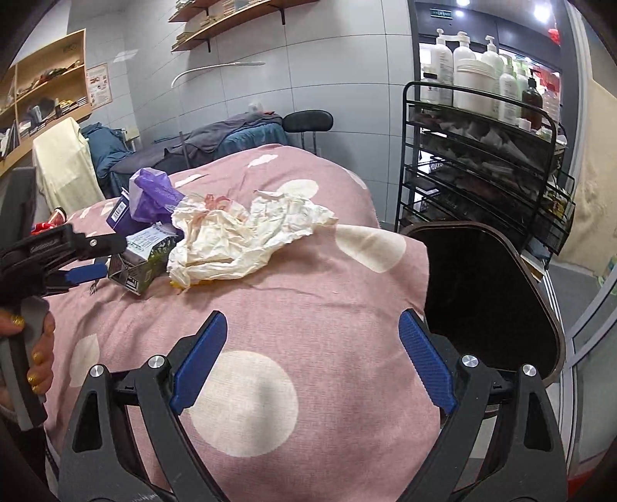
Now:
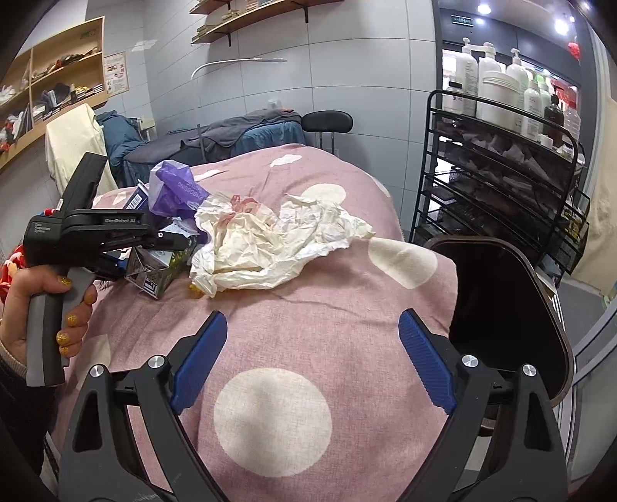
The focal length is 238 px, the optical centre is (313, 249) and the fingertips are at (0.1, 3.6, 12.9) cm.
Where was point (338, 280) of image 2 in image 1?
[306, 267]
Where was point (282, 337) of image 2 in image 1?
[251, 322]
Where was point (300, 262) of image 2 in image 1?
[268, 251]
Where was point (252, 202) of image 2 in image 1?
[225, 200]
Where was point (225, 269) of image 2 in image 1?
[198, 262]
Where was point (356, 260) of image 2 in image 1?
[322, 247]
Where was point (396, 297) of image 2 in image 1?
[363, 280]
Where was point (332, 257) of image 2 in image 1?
[299, 245]
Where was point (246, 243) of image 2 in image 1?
[218, 238]
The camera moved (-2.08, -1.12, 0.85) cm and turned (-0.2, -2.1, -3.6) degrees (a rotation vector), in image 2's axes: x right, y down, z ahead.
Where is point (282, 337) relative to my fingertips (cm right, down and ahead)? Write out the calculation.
Match in image 1: (251, 322)
Lens distortion: too large to triangulate
Estimated depth: about 15.2 cm
Right of the camera: about -2.1 cm
Down from the camera: about 6.0 cm
Offset = (right, down, depth) - fingertips = (-2.1, 6.0, 15.2) - (0.1, 3.6, 12.9) = (-2.2, 2.4, 2.3) cm
Is that point where the fingertips would close? no
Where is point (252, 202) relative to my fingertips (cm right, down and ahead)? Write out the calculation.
Match in image 1: (225, 200)
Lens distortion: too large to triangulate
Estimated depth: about 23.6 cm
Right of the camera: about -6.2 cm
Down from the camera: about -4.8 cm
Offset = (right, down, depth) - fingertips = (-6.2, -4.8, 23.6) - (0.1, 3.6, 12.9) = (-6.3, -8.4, 10.7) cm
Is that point where the fingertips would close? no
